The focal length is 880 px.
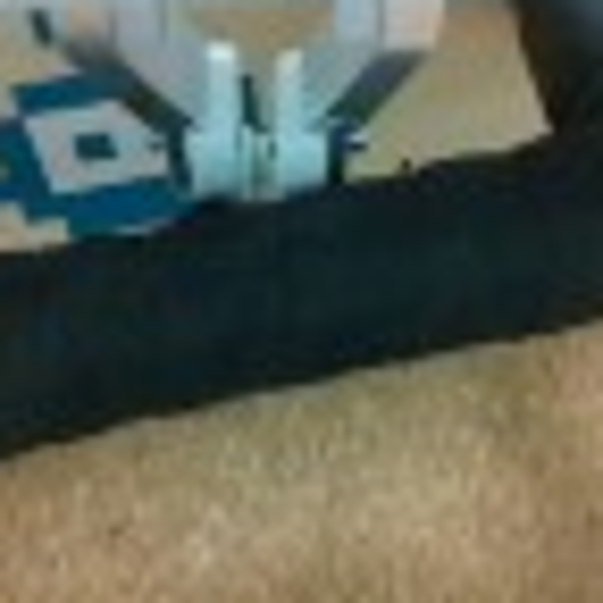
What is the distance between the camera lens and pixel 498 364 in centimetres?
29.6

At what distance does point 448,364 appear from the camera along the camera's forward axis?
29.7 cm

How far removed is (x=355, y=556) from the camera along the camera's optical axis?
267 millimetres

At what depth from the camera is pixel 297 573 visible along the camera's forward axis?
265mm

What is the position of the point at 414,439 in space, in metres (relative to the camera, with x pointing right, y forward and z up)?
(0.036, 0.285, -0.045)

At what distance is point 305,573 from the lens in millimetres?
265

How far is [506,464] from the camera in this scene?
0.280 meters

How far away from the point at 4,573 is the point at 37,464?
0.034 metres

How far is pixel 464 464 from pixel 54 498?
129 mm

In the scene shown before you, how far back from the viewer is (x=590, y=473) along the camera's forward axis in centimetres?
27.7

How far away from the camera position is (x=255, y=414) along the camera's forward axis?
291 millimetres

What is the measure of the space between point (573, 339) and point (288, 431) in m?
0.101

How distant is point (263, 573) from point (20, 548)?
0.245 feet

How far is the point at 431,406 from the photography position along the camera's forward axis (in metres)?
0.290

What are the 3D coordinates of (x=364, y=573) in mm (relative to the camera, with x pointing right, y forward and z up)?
(19, 264, -81)

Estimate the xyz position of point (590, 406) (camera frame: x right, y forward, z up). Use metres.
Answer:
(0.093, 0.288, -0.034)

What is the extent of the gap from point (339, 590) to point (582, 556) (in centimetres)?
7.2

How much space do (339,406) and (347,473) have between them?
0.075 feet
